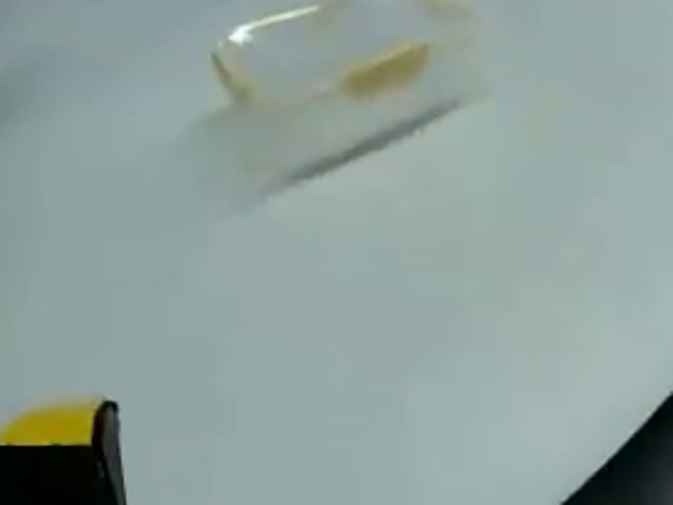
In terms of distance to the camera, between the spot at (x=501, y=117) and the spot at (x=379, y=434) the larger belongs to the spot at (x=501, y=117).
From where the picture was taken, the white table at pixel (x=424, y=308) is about two hundred eighty-nine millimetres away.
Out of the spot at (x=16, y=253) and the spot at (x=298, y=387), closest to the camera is the spot at (x=298, y=387).
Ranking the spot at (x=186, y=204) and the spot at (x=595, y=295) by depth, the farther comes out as the spot at (x=186, y=204).
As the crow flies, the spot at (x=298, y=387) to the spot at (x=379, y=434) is forty-nine millimetres.
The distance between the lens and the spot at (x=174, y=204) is three hundred fifty-seven millimetres.
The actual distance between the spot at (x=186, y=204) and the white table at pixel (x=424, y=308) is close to one hundred seventy-eight millimetres.
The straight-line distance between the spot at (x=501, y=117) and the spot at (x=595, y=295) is one hundred seventy millimetres.
